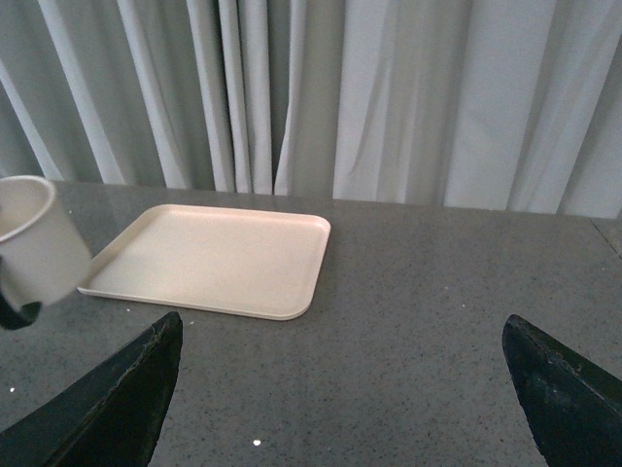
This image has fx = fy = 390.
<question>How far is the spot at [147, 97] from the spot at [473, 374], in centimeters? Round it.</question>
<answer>62 centimeters</answer>
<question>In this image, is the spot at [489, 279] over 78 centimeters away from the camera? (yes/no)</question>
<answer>no</answer>
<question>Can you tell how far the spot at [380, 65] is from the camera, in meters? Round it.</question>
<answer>0.53 meters</answer>
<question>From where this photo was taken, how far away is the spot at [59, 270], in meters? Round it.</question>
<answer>0.37 meters</answer>
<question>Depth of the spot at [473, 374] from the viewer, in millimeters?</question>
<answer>372 millimeters</answer>
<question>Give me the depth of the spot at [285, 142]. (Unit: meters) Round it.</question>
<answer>0.64 meters</answer>
